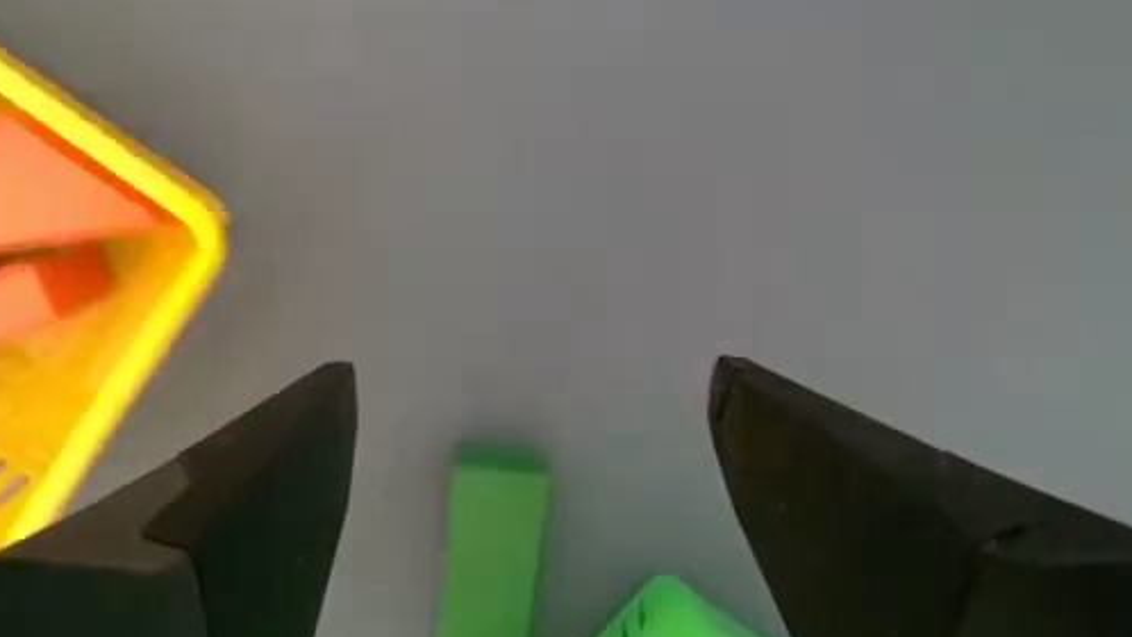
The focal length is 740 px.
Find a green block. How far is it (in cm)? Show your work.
Location: (498, 474)
Opposite edges: (446, 554), (538, 563)
Span in pixels = √((538 - 446)² + (563 - 554)²) = 92 px
Physical span ≈ 2.5 cm
Distance from the camera = focal length · physical span / span in pixels = 740 · 2.5 / 92 = 20.1 cm
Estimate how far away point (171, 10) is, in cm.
18.4
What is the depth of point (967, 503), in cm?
6.1
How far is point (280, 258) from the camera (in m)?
0.195
